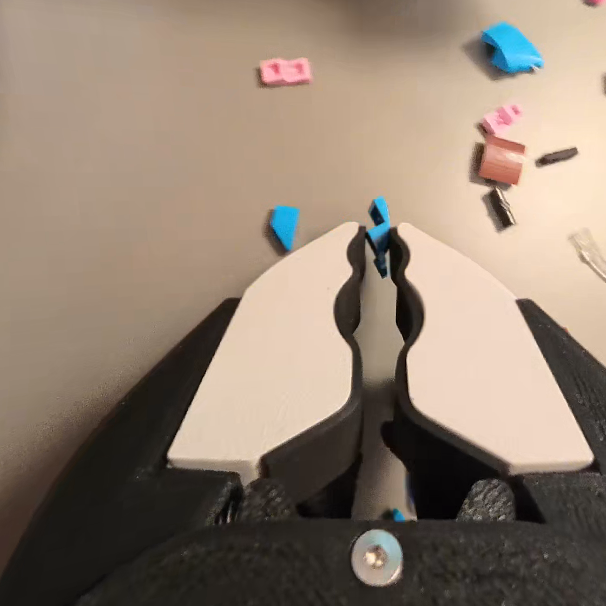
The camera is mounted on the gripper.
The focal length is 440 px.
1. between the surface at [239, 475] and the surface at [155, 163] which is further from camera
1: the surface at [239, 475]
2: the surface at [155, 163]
2
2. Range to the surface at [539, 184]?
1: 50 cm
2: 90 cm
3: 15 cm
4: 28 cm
3
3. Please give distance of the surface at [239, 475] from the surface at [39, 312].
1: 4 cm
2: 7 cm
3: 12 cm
3
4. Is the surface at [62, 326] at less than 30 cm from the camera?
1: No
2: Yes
2
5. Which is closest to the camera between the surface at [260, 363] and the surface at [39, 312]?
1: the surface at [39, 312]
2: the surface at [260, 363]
2
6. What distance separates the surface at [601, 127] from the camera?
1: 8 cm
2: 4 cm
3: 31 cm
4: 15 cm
4
